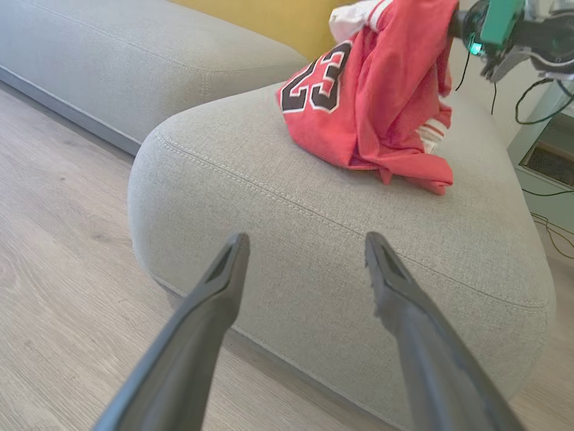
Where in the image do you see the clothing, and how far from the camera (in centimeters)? (x=376, y=113), 28 cm
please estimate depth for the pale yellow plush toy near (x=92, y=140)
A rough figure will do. No pale yellow plush toy in view.
